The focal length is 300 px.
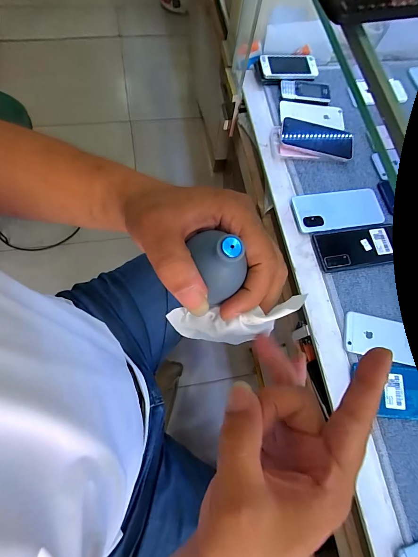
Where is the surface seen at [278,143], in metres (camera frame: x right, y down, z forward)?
(0.139, -0.271, 0.606)

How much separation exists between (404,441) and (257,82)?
2.348ft

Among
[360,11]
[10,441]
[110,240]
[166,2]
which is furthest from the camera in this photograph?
[166,2]

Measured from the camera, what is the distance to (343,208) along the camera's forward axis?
1.834 ft

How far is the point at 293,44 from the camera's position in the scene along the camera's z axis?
2.150 ft

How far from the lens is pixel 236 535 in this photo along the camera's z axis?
16.3cm

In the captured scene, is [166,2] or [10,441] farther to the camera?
[166,2]

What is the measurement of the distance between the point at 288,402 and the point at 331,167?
1.746 feet

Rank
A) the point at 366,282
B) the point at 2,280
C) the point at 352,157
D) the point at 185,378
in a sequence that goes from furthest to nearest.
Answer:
the point at 185,378 > the point at 352,157 > the point at 366,282 > the point at 2,280

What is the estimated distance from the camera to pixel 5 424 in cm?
18.5

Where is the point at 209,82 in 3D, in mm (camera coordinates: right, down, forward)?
(1, -975, 1503)

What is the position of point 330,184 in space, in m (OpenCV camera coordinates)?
(0.235, -0.181, 0.583)

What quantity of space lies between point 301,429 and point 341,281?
1.214ft

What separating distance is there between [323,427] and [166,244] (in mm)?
151

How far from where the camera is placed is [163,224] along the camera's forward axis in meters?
0.182

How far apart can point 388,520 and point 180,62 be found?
191.9 cm

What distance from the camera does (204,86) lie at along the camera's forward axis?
5.078 feet

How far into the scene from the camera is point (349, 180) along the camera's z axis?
592 millimetres

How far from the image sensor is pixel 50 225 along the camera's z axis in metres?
1.105

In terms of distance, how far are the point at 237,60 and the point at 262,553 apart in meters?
0.776

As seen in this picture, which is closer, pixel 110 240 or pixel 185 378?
pixel 185 378

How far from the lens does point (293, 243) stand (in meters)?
0.538

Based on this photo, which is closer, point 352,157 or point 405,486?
point 405,486
